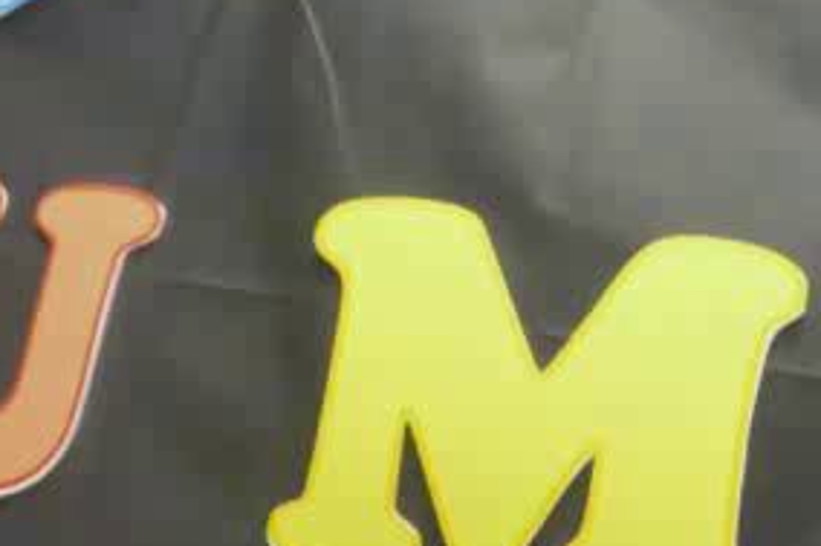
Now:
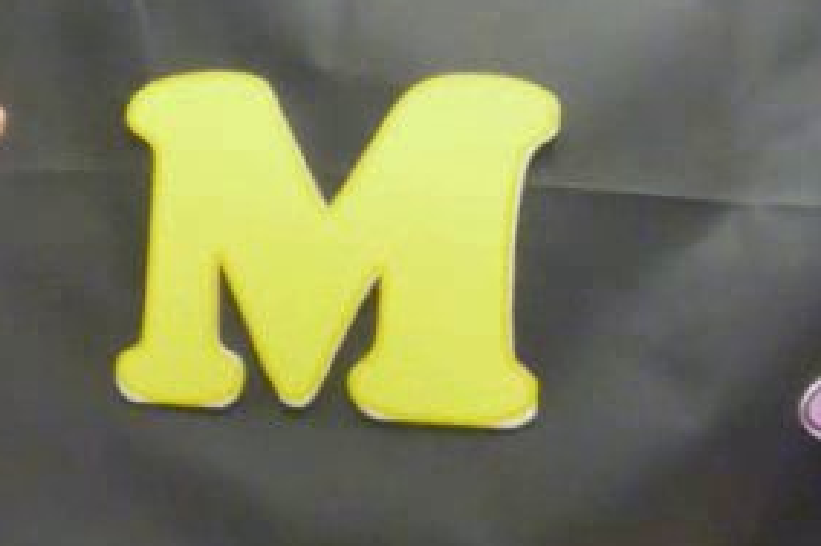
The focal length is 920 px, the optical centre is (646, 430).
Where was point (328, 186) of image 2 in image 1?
[542, 347]
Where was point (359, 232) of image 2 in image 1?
[575, 404]
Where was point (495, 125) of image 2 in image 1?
[737, 299]
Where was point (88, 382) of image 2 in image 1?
[233, 532]
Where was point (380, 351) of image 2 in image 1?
[584, 539]
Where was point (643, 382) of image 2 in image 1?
out of view
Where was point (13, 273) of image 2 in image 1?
[158, 394]
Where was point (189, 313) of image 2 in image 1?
[364, 471]
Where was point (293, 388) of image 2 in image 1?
out of view
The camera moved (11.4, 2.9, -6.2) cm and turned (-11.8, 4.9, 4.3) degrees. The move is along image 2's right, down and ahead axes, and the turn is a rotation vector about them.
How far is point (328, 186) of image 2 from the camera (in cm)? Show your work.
In image 1: (542, 347)
Lens distortion: too large to triangulate
Estimated depth ≈ 67.6 cm
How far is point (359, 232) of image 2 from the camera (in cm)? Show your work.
In image 1: (575, 404)
Lens distortion: too large to triangulate
Estimated depth ≈ 68.2 cm
